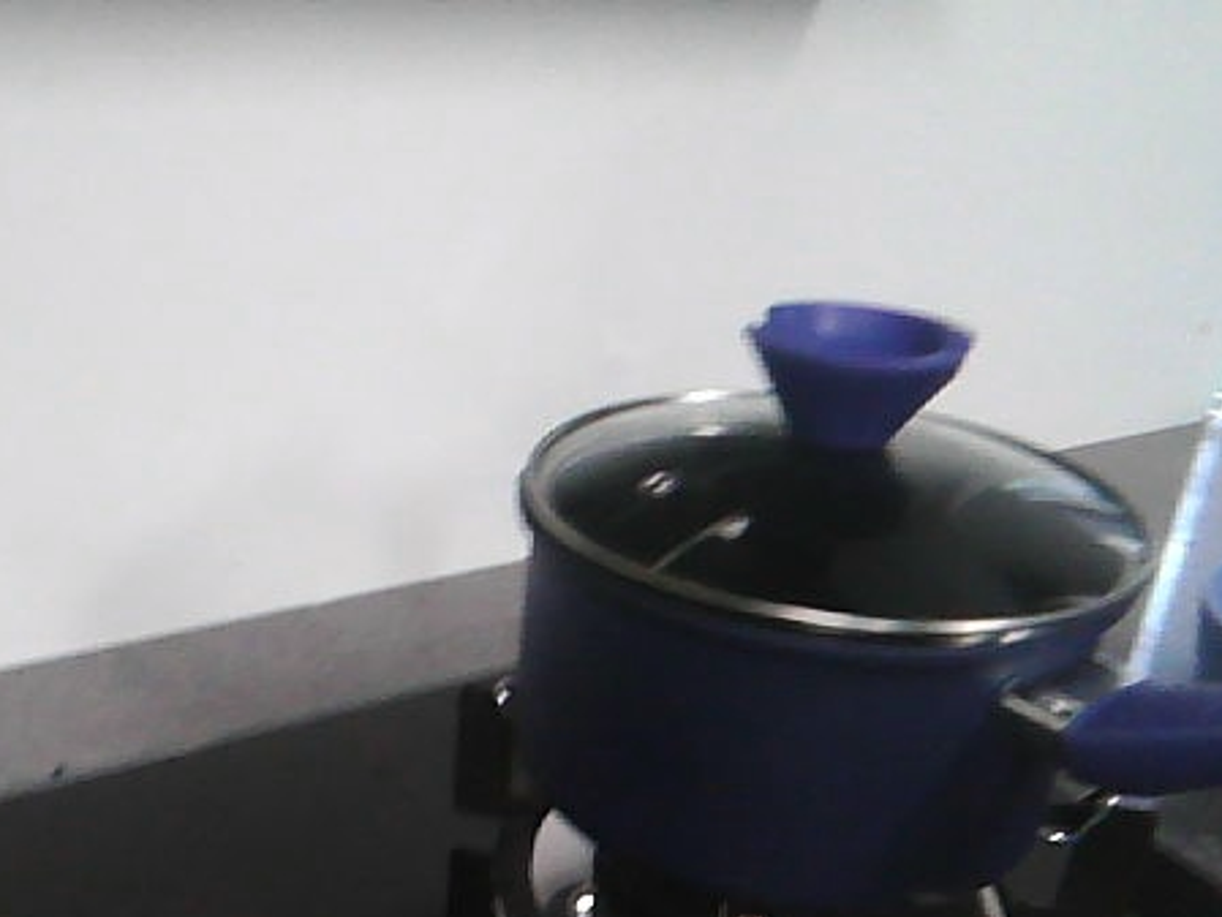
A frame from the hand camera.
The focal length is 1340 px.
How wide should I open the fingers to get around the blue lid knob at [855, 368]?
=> 4.4 cm
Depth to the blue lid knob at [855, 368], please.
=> 34.2 cm
